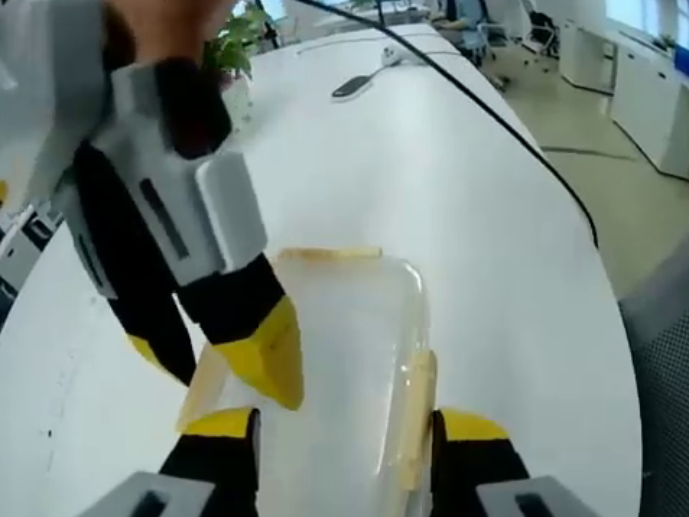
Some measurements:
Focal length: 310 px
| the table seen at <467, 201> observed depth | 281 mm. |
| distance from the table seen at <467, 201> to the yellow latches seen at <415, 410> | 228 mm. |
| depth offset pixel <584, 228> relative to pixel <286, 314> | 122 mm. |
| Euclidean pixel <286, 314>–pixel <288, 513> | 147 mm. |
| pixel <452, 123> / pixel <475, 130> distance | 38 mm. |
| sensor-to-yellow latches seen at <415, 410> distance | 109 mm. |
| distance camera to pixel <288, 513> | 141 mm. |
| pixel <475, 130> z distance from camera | 367 mm. |
